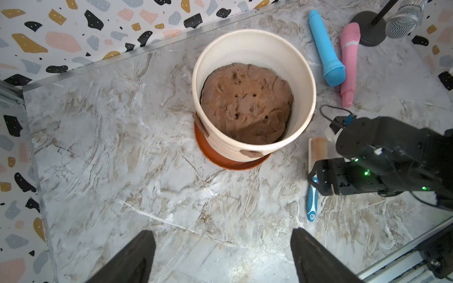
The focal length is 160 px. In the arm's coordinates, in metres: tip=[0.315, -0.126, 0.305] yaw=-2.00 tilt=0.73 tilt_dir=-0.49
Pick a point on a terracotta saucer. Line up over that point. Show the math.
Terracotta saucer: pixel (217, 159)
Spot straight below the gripper: (217, 203)
Gap right in the picture ~ 0.000 m
Gap up in the picture ~ 0.096 m
Picture right, in the arm's axes = (cos(yaw), sin(yaw)) = (cos(-2.00), sin(-2.00)) = (-0.416, -0.909)
Picture up, in the arm's axes = (-sin(yaw), cos(yaw)) = (0.909, -0.416)
Move = gap right * picture right + gap up * picture up = 0.000 * (-0.416, -0.909) + 0.096 * (0.909, -0.416) = (0.087, -0.040) m
Goal = tip + move = (0.315, -0.126) + (0.087, -0.040) = (0.402, -0.166) m
Length of the move = sqrt(0.087**2 + (-0.040)**2) = 0.096 m
Lined up to begin with (within 0.02 m)? 0.096 >= 0.02, so no
